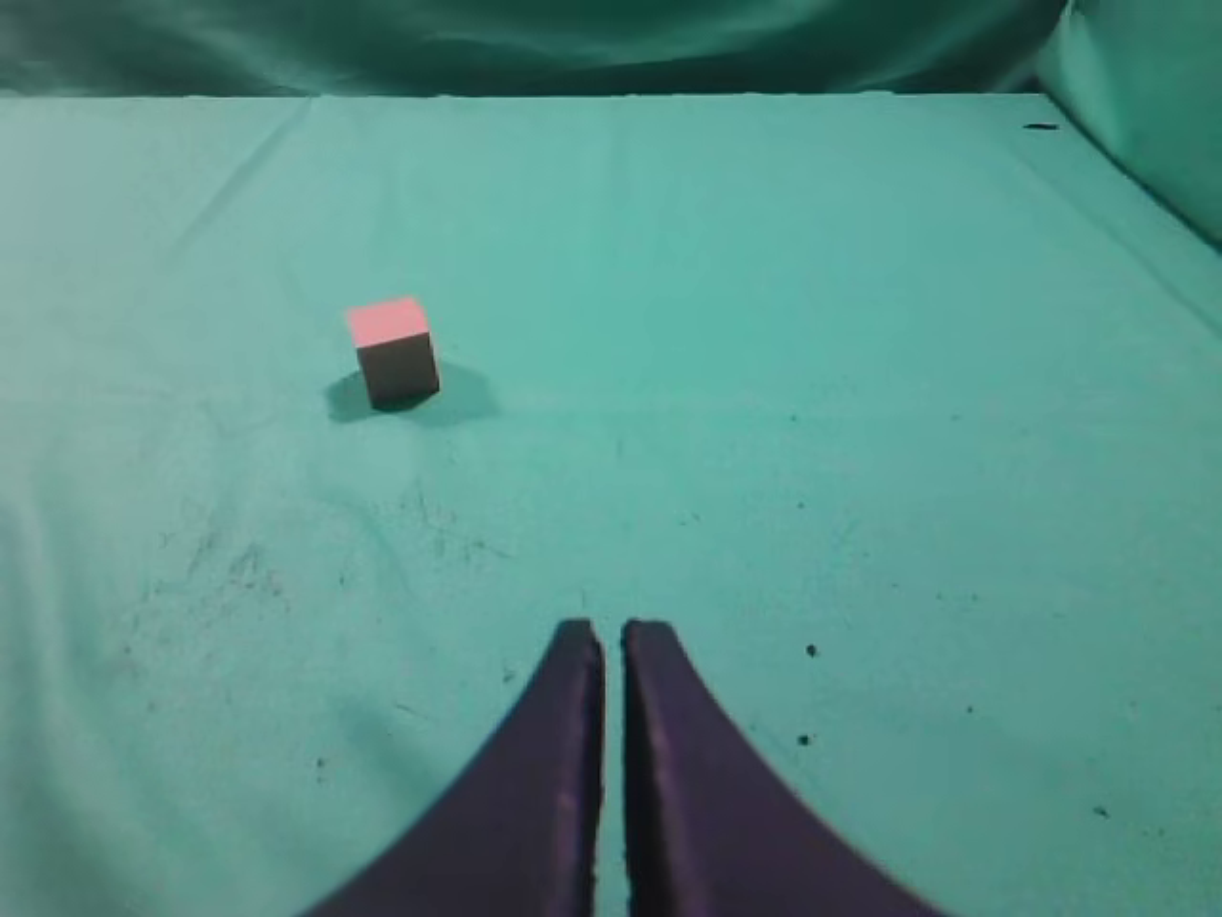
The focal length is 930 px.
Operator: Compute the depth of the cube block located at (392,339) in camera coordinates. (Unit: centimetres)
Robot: Roughly 38.8 centimetres.
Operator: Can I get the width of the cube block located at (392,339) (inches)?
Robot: Roughly 1.2 inches.
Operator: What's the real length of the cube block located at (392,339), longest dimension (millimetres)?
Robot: Roughly 43 millimetres.
